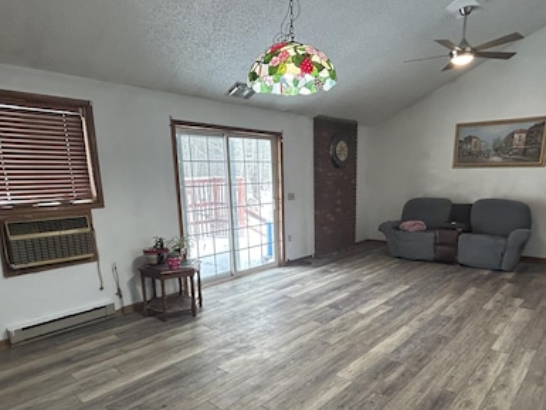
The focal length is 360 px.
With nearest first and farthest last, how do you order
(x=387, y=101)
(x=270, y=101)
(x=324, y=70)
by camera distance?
(x=324, y=70) < (x=270, y=101) < (x=387, y=101)

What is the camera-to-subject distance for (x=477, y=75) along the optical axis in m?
5.82

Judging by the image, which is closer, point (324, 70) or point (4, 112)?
point (324, 70)

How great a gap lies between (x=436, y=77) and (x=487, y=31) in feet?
3.46

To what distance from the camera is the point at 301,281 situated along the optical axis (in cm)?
466

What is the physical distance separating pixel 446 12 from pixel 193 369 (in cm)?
427

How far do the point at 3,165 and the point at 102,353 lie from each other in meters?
1.74

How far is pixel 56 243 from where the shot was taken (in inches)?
129

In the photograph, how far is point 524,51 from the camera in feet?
17.7

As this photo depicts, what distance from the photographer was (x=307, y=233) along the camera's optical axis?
235 inches

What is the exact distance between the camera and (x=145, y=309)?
3.63m

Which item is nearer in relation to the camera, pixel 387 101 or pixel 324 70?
pixel 324 70

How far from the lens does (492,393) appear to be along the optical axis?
209cm

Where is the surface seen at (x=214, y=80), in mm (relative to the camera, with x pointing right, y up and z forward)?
(-607, 1263, 4045)

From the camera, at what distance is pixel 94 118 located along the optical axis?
3.57 m

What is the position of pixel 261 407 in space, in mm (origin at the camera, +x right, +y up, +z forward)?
(-69, -1250, 2041)

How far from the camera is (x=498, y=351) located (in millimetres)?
2624

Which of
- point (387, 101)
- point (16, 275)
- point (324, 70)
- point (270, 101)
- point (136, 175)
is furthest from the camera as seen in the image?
point (387, 101)

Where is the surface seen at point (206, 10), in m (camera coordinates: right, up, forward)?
(-0.52, 1.48, 3.09)

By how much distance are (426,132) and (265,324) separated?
4.75 metres

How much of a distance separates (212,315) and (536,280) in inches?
159

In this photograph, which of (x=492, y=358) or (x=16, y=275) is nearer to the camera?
(x=492, y=358)

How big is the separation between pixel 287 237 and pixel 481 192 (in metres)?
3.20
